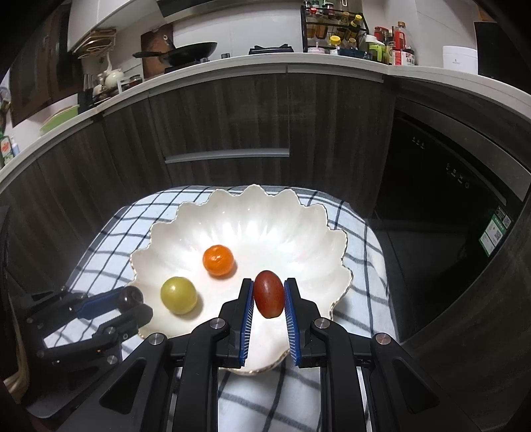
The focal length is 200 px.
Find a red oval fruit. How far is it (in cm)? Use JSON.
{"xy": [269, 294], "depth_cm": 11.5}
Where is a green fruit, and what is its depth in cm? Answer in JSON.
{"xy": [178, 295], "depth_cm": 21.6}
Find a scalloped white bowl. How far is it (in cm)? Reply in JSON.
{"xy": [335, 243], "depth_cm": 24.3}
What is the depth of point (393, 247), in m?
0.66
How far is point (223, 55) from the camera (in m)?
0.60
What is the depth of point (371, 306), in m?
0.23
